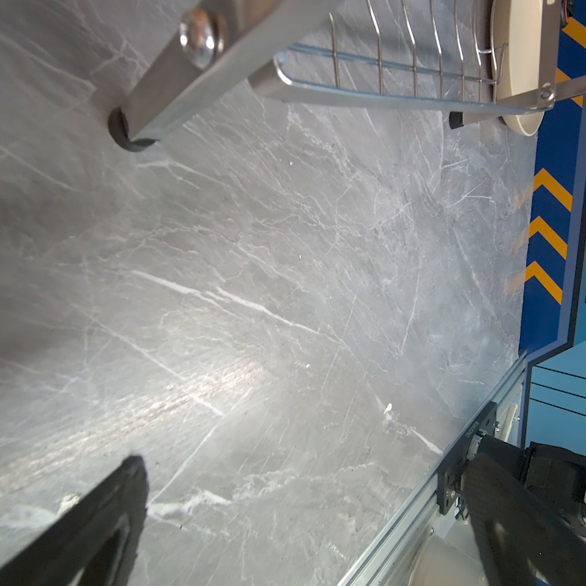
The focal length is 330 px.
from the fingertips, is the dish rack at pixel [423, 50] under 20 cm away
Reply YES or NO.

NO

